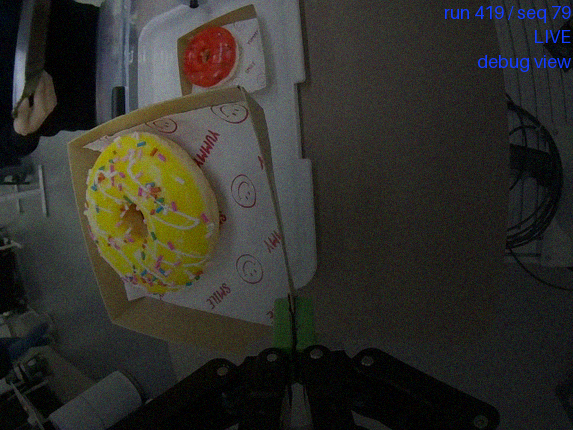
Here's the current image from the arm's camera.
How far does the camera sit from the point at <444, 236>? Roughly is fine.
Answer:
It's 38 centimetres away.
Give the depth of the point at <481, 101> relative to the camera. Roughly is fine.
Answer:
32 centimetres.
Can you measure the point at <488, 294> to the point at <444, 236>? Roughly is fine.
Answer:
~10 centimetres
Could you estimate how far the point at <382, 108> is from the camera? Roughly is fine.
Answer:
It's 37 centimetres away.
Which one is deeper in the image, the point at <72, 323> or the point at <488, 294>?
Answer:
The point at <72, 323>, I'd say.
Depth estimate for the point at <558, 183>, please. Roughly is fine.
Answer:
Roughly 37 centimetres from the viewpoint.
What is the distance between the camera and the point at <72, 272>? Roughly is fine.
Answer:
I'd estimate 251 centimetres.
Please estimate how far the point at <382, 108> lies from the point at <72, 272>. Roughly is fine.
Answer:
Best guess: 305 centimetres.
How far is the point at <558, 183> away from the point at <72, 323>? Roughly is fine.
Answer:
Looks like 378 centimetres.
